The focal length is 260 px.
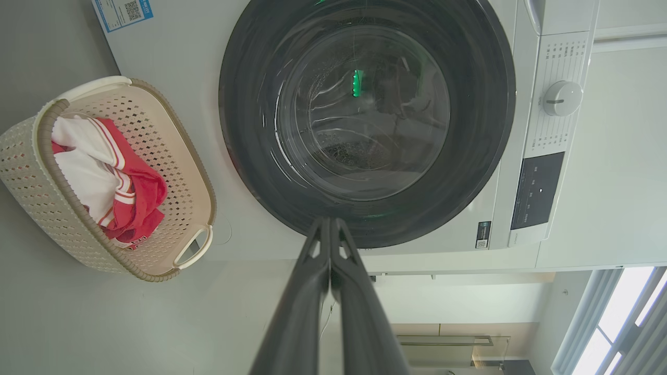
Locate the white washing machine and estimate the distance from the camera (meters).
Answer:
(172, 47), 0.420 meters

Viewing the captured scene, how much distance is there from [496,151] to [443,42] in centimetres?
19.4

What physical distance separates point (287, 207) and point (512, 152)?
427 millimetres

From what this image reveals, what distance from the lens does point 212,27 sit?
1.327 feet

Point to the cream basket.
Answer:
[31,172]

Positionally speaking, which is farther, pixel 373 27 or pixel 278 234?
pixel 278 234

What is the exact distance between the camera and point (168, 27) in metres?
0.409

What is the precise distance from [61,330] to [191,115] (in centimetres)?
40.8

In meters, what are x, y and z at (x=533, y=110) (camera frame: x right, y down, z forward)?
(0.341, -0.151, 0.422)

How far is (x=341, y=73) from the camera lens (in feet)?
1.439

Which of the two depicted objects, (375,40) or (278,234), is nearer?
(375,40)

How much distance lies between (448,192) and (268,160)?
0.328m

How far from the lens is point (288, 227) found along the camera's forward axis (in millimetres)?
512

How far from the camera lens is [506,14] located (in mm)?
360

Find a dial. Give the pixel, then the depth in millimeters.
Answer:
(560, 98), 407 millimeters

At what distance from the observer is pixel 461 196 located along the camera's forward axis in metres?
0.446

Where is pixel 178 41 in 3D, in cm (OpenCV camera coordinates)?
(-26.3, -26.7, 41.7)

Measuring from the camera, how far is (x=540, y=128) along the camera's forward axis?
43.6 centimetres

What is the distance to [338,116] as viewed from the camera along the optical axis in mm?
473
